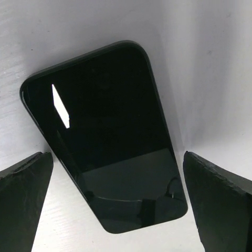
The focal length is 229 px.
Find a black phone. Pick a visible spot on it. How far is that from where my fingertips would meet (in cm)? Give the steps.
Where the fingertips would meet: pixel (115, 156), depth ≈ 14.9 cm
Black phone: pixel (108, 136), depth ≈ 14.0 cm
Ahead = object depth - fingertip depth = 14.0 - 14.9 = -0.9 cm
Right of the fingertips ≈ -0.5 cm
Down from the fingertips ≈ -1.3 cm
Straight-line distance = sqrt(ahead^2 + right^2 + down^2) = sqrt((-0.9)^2 + (-0.5)^2 + (-1.3)^2) = 1.7 cm
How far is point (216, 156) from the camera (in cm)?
15.9
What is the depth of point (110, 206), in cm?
17.2
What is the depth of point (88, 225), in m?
0.19
